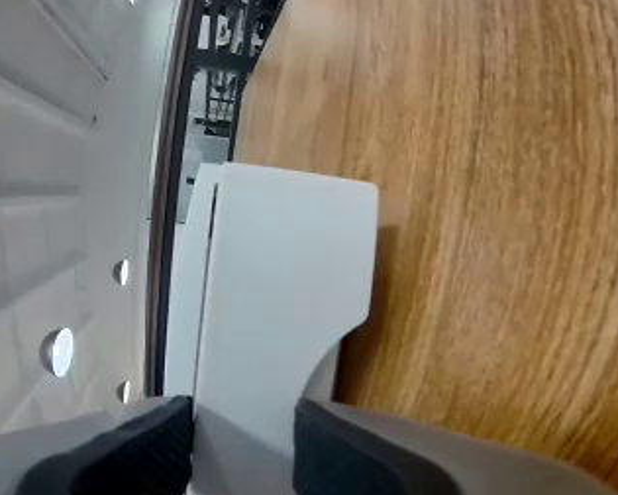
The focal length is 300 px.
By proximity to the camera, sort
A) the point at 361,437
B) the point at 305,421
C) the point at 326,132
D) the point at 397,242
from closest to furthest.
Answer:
the point at 361,437, the point at 305,421, the point at 397,242, the point at 326,132

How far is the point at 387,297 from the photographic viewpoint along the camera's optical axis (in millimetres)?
132

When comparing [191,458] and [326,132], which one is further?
[326,132]

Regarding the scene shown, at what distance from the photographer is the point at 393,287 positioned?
0.129m

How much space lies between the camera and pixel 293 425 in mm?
107

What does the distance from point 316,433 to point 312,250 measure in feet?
0.218

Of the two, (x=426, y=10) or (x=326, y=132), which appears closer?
(x=426, y=10)

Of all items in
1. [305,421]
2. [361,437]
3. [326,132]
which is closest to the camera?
[361,437]

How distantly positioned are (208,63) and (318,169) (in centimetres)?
91.5

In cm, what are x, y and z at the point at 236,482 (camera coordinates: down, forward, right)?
(9.7, 10.1, -2.5)

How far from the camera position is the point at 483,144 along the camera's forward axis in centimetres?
9.1

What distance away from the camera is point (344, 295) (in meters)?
0.118

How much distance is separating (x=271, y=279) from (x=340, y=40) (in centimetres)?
19.6

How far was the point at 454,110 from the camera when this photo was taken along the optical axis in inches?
4.08

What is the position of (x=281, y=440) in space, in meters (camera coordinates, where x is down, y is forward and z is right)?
(0.077, 0.106, -0.008)

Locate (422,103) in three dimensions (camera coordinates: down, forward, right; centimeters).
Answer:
(-6.0, 12.0, 4.9)

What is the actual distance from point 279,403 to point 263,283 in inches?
1.87

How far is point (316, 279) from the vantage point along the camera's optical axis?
0.377 feet

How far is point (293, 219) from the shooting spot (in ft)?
0.372

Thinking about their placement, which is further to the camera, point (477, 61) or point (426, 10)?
point (426, 10)

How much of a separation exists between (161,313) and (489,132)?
111.9 centimetres

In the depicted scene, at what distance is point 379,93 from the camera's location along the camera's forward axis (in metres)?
0.153

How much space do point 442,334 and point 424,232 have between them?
0.038m
